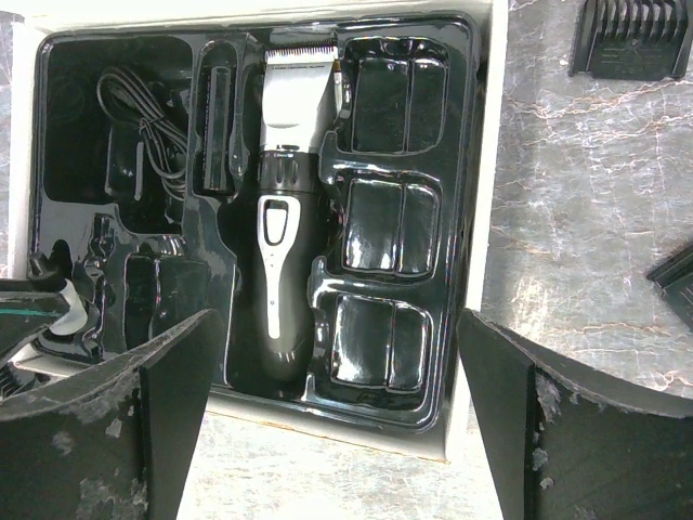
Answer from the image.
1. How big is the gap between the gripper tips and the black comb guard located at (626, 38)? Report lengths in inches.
7.7 inches
